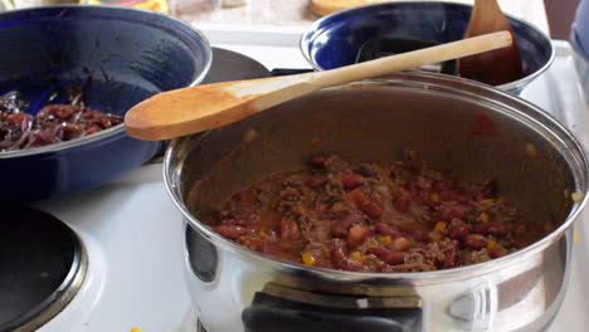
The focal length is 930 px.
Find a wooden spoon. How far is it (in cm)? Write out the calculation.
Position in the image: (276, 92)
Edge pixels: (125, 122), (510, 35)
Size in the image = sqrt((510 - 125)**2 + (122 - 35)**2) = 395 px
Actual size ~ 28.0 cm
Distance from the camera = focal length * actual size / size in the image = 930 * 28.0 / 395 = 65.9 cm
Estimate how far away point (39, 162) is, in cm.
71.7
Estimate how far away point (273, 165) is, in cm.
78.8
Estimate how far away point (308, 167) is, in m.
0.800
